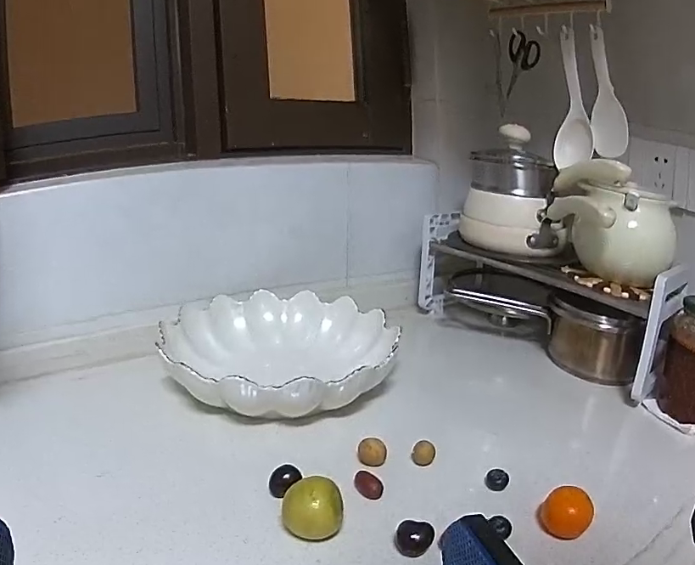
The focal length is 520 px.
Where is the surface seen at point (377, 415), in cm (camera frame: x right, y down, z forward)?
(3.4, 14.1, 55.4)

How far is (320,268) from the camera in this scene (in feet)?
2.674

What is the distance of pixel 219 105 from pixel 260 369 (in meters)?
0.392

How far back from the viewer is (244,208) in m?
0.721

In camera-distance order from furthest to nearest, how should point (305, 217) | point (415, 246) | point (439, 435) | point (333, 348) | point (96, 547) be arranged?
point (415, 246) → point (305, 217) → point (333, 348) → point (439, 435) → point (96, 547)

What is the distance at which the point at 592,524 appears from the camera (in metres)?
0.388

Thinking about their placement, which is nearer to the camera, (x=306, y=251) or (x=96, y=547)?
(x=96, y=547)

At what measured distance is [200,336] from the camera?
0.647 m

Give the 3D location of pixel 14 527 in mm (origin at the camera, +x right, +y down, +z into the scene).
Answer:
(-268, 197, 328)

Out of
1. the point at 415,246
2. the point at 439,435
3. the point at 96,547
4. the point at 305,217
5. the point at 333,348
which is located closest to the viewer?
the point at 96,547

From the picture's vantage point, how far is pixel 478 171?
777mm

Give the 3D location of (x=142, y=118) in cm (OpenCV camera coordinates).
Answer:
(-30.4, -26.7, 74.7)

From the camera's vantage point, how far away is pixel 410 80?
901 millimetres

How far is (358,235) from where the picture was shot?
838mm

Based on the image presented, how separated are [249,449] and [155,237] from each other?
330mm

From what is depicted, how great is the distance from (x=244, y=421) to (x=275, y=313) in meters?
0.215

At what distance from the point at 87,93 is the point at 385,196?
19.55 inches

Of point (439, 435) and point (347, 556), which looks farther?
point (439, 435)

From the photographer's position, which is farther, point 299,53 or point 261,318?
point 299,53

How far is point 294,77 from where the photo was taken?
0.806 metres

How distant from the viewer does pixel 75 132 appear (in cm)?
69.2

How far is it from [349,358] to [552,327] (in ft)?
1.013

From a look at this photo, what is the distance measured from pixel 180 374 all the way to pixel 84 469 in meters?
0.138
